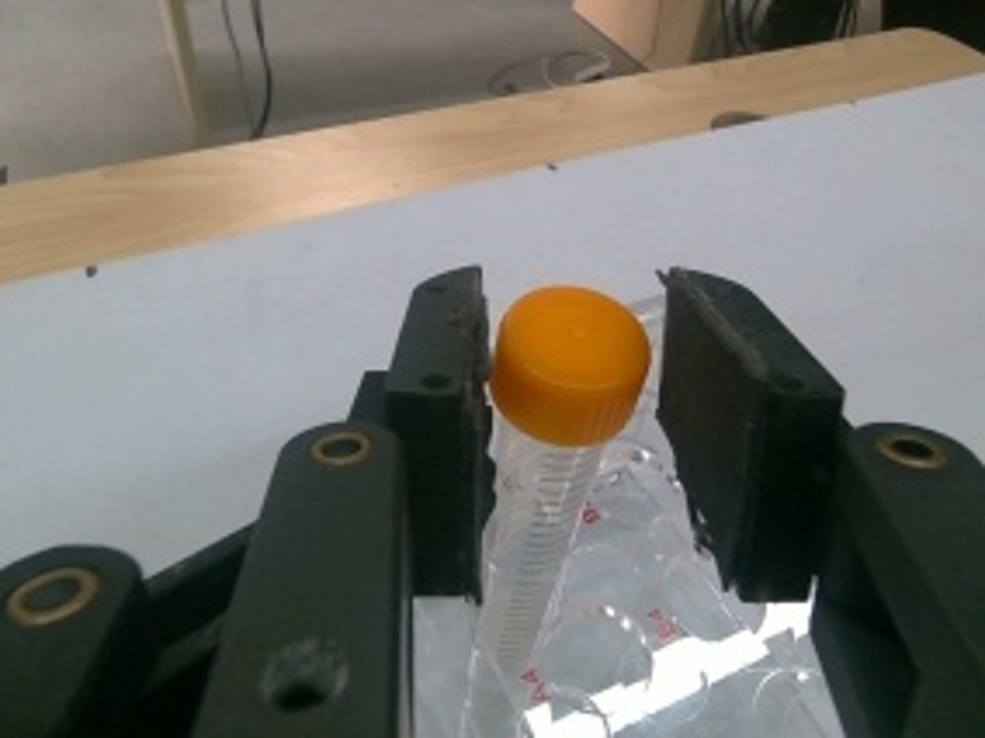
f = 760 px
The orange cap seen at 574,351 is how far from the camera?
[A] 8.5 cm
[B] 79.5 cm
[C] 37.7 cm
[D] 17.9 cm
[A]
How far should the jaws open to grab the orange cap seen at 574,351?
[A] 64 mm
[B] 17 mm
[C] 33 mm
[B]
